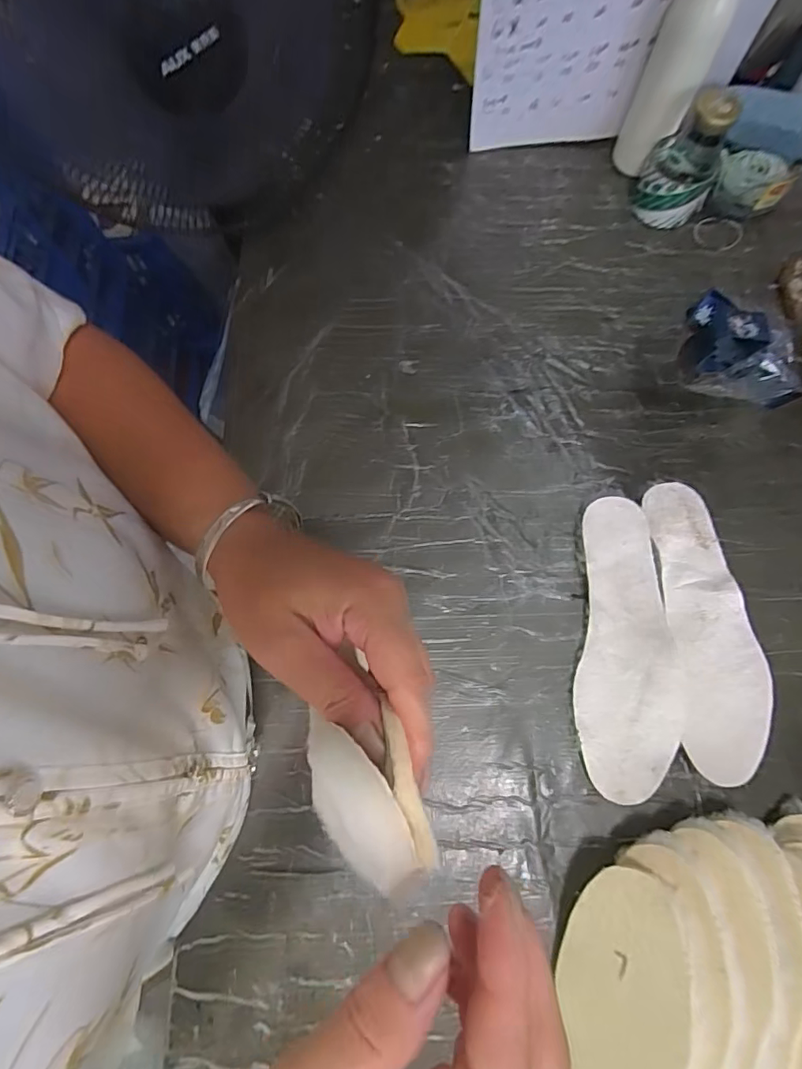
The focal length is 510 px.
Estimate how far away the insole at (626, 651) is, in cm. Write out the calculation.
Endpoints: (628, 499), (626, 805)
True size ≈ 29.9 cm
Size in the image = √((628 − 626)² + (805 − 499)²) = 306 px
Distance from the camera = focal length × true size ÷ size in the image = 510 × 29.9 ÷ 306 = 49.8 cm
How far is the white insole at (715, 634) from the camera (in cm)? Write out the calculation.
Endpoints: (684, 484), (736, 788)
True size ≈ 30.2 cm
Size in the image = √((736 − 684)² + (788 − 484)²) = 308 px
Distance from the camera = focal length × true size ÷ size in the image = 510 × 30.2 ÷ 308 = 50.0 cm
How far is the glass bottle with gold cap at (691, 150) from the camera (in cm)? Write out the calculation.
Endpoints: (723, 88), (650, 228)
True size ≈ 19.0 cm
Size in the image = √((723 − 650)² + (228 − 88)²) = 158 px
Distance from the camera = focal length × true size ÷ size in the image = 510 × 19.0 ÷ 158 = 61.3 cm
